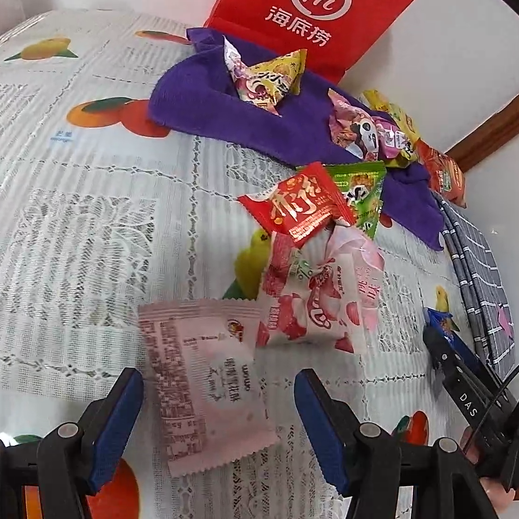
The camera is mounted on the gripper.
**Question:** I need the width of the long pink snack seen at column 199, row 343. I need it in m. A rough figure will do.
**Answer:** About 0.04 metres

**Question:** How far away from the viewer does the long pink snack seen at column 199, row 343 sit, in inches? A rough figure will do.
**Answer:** About 5 inches

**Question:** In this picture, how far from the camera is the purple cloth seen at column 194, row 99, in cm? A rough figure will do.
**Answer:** About 17 centimetres

